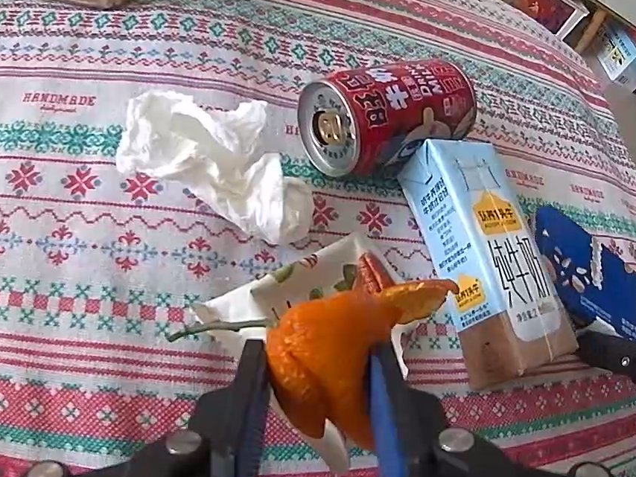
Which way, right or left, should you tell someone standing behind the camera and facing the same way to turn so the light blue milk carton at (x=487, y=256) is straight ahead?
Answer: Right
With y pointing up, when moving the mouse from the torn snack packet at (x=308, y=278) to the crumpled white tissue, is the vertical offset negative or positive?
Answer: Positive
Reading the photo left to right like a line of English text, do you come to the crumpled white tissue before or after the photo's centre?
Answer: Before
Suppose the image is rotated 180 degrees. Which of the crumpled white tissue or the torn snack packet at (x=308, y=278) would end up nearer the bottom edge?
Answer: The crumpled white tissue
